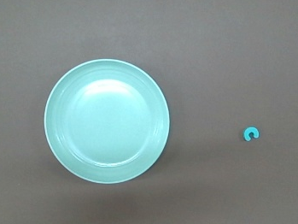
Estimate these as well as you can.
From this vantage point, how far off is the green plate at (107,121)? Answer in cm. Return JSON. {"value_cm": 54.1}
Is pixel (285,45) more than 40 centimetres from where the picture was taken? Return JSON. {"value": true}
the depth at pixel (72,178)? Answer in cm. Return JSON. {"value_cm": 55.0}
